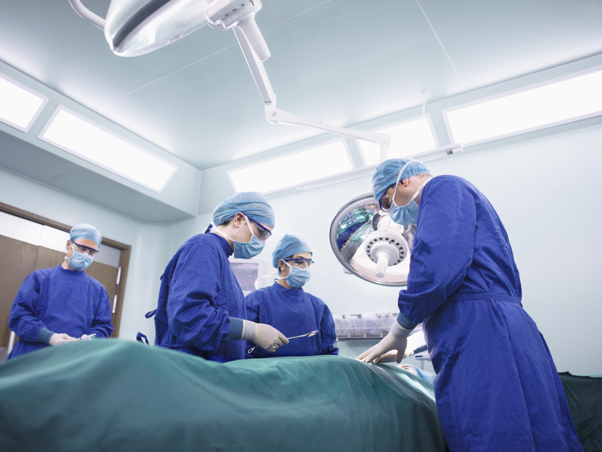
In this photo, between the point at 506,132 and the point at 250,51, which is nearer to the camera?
the point at 250,51

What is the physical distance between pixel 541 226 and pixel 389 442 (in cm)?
253

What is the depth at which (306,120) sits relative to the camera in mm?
2666

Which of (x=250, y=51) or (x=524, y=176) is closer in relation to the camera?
(x=250, y=51)

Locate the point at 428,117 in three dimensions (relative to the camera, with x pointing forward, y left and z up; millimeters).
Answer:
(3588, -1016, 872)

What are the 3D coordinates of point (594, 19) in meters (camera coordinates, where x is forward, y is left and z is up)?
(2.81, -1.81, 1.27)

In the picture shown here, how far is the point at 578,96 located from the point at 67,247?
3768 mm

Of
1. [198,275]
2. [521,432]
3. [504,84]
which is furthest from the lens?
[504,84]

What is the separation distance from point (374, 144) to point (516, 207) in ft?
4.06

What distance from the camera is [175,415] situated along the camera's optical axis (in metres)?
0.68

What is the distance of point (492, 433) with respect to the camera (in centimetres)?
113

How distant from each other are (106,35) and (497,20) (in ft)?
7.97

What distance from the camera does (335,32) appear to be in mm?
2909

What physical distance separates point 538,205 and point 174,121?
3.00m

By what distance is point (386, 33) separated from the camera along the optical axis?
2.92m

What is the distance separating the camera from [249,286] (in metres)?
3.98

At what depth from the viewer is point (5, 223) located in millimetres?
3645

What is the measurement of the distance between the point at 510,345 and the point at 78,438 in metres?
1.08

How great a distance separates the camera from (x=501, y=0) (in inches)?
105

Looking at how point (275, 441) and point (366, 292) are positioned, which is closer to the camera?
point (275, 441)

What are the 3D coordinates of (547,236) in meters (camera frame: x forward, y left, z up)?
(3.18, -1.73, -0.07)

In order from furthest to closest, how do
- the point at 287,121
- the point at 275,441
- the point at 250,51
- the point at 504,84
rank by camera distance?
the point at 504,84 > the point at 287,121 > the point at 250,51 > the point at 275,441

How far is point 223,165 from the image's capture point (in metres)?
4.60
